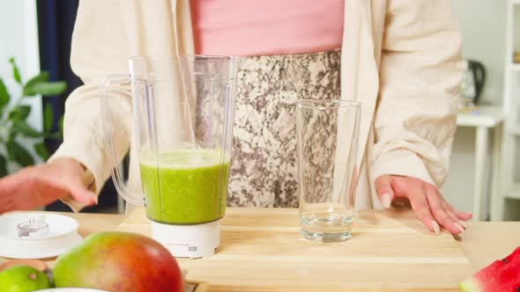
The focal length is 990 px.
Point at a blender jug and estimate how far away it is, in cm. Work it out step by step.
Location: (178, 145)
Edge pixels: (174, 59), (185, 256)
Apparent size = sqrt((185 - 174)**2 + (256 - 59)**2) = 197 px
Actual size ~ 21.8 cm
Depth = focal length * actual size / apparent size = 990 * 21.8 / 197 = 109.6 cm
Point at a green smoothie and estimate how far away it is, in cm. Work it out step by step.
Location: (184, 186)
Edge pixels: (143, 186), (226, 186)
Apparent size = 226 - 143 = 83 px
Actual size ~ 9.2 cm
Depth = focal length * actual size / apparent size = 990 * 9.2 / 83 = 109.7 cm
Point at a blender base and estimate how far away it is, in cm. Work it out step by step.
Location: (188, 238)
Edge pixels: (152, 236), (219, 241)
Apparent size = sqrt((219 - 152)**2 + (241 - 236)**2) = 67 px
Actual size ~ 7.5 cm
Depth = focal length * actual size / apparent size = 990 * 7.5 / 67 = 110.8 cm
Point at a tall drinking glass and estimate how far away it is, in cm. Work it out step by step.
Location: (328, 168)
Edge pixels: (326, 240), (328, 101)
Apparent size = sqrt((328 - 326)**2 + (240 - 101)**2) = 139 px
Actual size ~ 16.0 cm
Depth = focal length * actual size / apparent size = 990 * 16.0 / 139 = 114.0 cm
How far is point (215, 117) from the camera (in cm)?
109.7
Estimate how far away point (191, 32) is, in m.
1.415
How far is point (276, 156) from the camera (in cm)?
143.4
